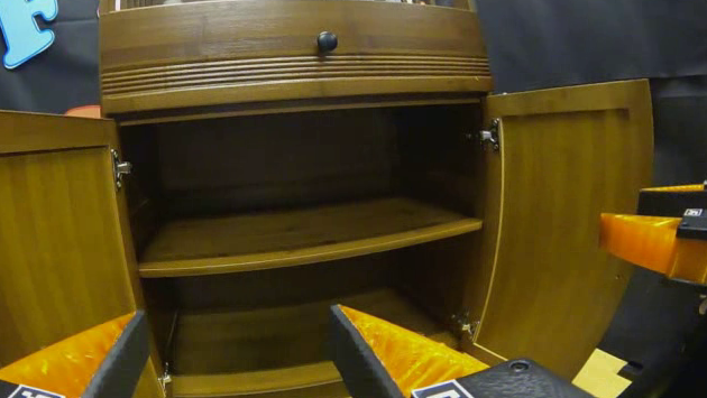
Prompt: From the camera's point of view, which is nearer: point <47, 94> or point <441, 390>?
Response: Point <441, 390>, by the look of it.

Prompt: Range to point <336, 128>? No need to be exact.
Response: I'd estimate 76 cm.

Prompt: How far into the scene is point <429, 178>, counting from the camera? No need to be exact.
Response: The depth is 70 cm.

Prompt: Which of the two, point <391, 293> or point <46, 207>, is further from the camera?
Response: Point <391, 293>, it's more distant.

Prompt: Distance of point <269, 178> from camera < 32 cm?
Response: no

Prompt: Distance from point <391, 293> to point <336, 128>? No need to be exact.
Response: It comes to 45 cm.

